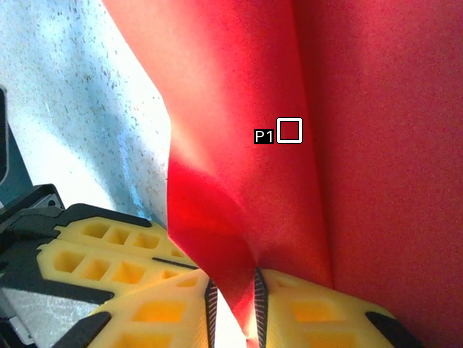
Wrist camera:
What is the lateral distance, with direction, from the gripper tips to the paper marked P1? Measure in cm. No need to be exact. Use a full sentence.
Compared with the fingertips, the paper marked P1 sits off to the side by 1 cm right.
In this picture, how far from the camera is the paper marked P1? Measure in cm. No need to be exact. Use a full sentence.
By my estimate, the paper marked P1 is 6 cm from the camera.
